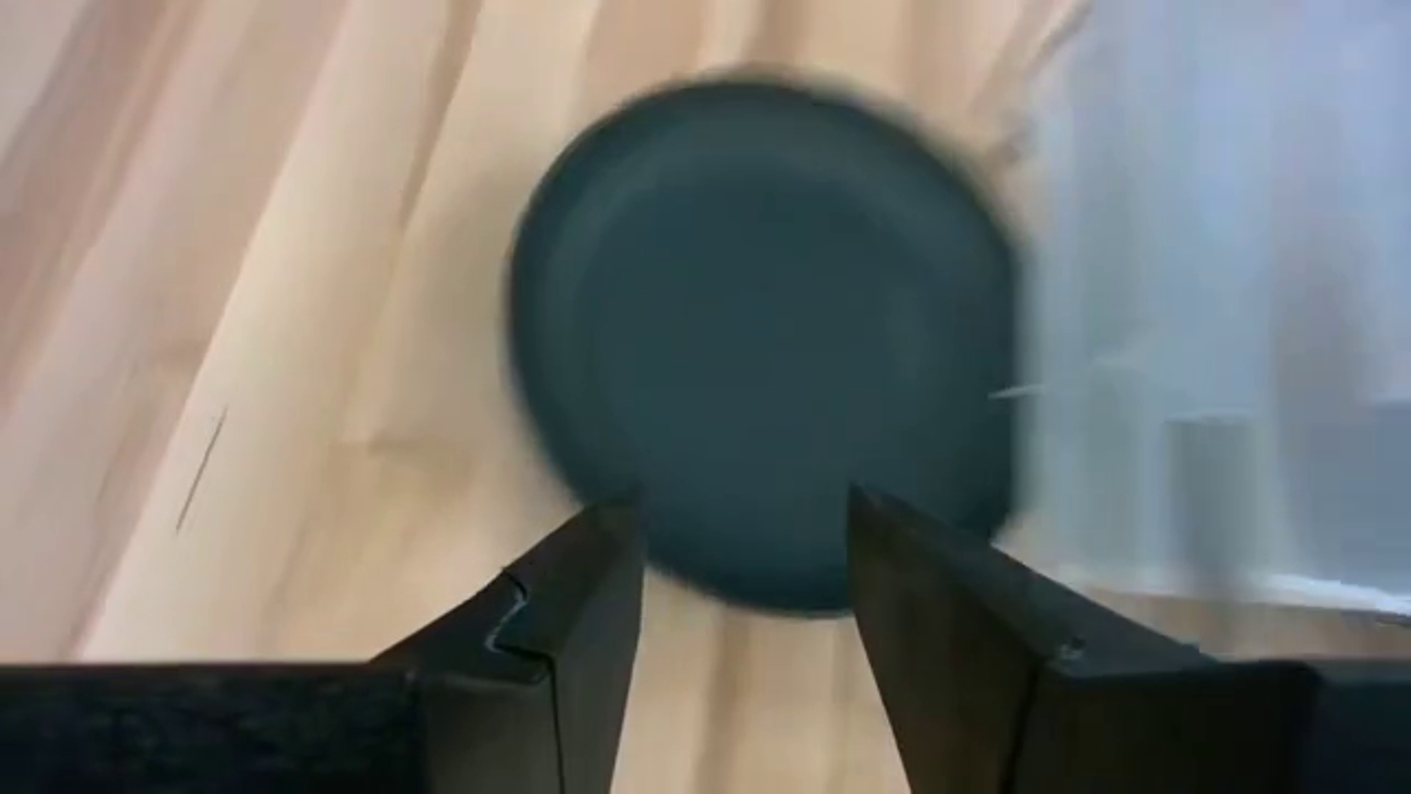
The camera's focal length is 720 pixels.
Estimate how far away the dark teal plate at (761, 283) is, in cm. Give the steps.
True size ≈ 18.8 cm
Opposite edges: (511, 341), (1014, 351)
Apparent size = √((1014 - 511)² + (351 - 341)²) = 503 px
Depth = focal length × true size / apparent size = 720 × 18.8 / 503 = 26.9 cm
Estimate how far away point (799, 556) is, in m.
0.239
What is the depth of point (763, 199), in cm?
27.8
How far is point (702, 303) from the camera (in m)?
0.262
